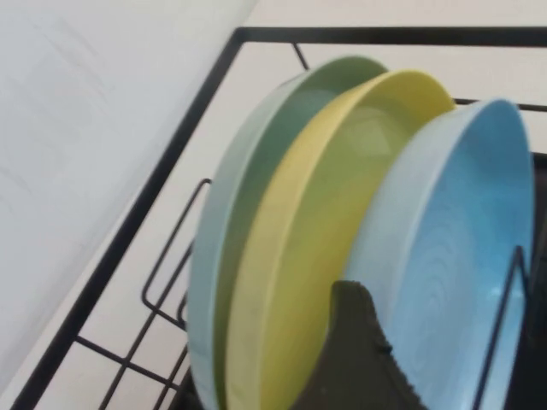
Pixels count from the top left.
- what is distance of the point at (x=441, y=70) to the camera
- Around 41.6 cm.
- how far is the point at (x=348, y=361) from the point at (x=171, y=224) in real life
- Close to 41.8 cm.
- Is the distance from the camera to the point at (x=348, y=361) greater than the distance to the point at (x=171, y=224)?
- No.
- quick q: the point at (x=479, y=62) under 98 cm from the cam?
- Yes.
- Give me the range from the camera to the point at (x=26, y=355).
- I'd say 44.0 cm.
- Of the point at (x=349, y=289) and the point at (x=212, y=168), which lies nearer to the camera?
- Closer: the point at (x=349, y=289)
